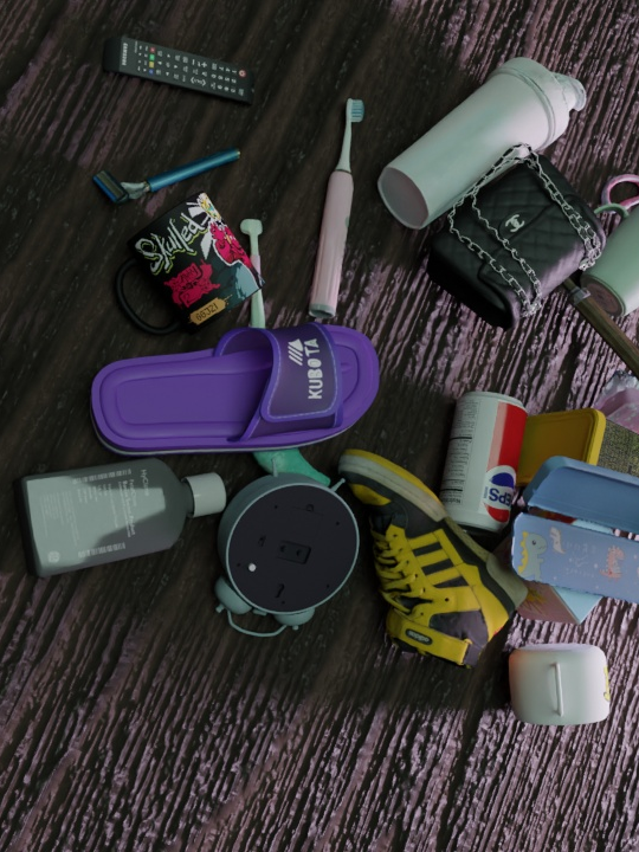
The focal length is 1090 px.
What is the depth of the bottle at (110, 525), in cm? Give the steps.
Opposite edges: (24, 527), (225, 491)
Real size parallel to the image plane ≈ 17.5 cm
Size in the image = √((225 − 24)² + (527 − 491)²) = 204 px
Distance from the camera = focal length × real size ÷ size in the image = 1090 × 17.5 ÷ 204 = 93.5 cm
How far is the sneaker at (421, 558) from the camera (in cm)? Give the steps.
Opposite edges: (339, 457), (507, 623)
Real size parallel to the image plane ≈ 22.0 cm
Size in the image = √((507 − 339)² + (623 − 457)²) = 236 px
Distance from the camera = focal length × real size ÷ size in the image = 1090 × 22.0 ÷ 236 = 101.6 cm
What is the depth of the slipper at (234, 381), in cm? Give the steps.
Opposite edges: (90, 402), (380, 379)
Real size parallel to the image plane ≈ 25.2 cm
Size in the image = √((380 − 90)² + (402 − 379)²) = 291 px
Distance from the camera = focal length × real size ÷ size in the image = 1090 × 25.2 ÷ 291 = 94.4 cm
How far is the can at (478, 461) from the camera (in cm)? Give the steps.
Opposite edges: (496, 393), (470, 528)
Real size parallel to the image plane ≈ 13.5 cm
Size in the image = √((496 − 470)² + (528 − 393)²) = 137 px
Distance from the camera = focal length × real size ÷ size in the image = 1090 × 13.5 ÷ 137 = 107.4 cm
